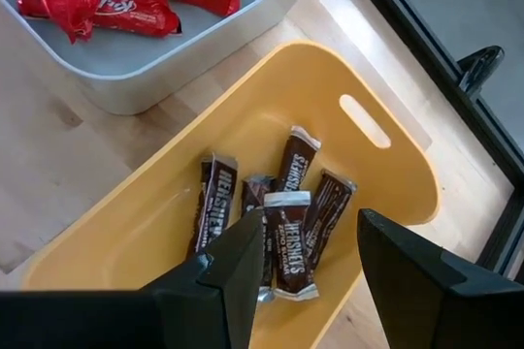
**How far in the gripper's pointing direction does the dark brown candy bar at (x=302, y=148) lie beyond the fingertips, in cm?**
13.7 cm

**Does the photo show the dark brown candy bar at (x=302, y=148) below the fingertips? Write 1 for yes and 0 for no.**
0

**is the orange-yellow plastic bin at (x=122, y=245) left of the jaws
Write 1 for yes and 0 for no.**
1

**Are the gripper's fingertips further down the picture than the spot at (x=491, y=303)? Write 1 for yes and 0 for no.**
0

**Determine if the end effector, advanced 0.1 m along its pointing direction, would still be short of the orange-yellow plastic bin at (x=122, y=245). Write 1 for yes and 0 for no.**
0

